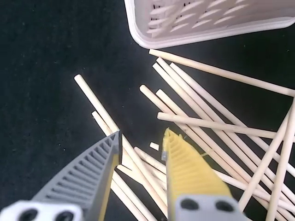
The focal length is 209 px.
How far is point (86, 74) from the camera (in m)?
0.18
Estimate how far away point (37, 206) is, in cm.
7.2
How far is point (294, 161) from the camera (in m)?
0.18
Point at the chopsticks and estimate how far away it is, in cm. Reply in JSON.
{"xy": [207, 124], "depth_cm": 17.3}
